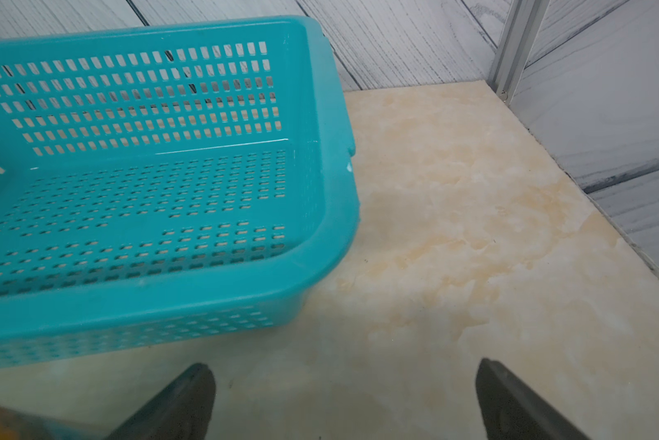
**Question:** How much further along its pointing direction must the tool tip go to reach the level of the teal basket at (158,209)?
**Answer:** About 152 mm.

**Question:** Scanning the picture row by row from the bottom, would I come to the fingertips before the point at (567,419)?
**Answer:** No.

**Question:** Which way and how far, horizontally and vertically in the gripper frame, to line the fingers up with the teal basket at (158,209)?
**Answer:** Left 166 mm, down 20 mm.

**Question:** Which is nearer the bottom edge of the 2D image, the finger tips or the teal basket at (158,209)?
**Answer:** The finger tips.

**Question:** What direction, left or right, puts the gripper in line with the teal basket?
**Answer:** Left.

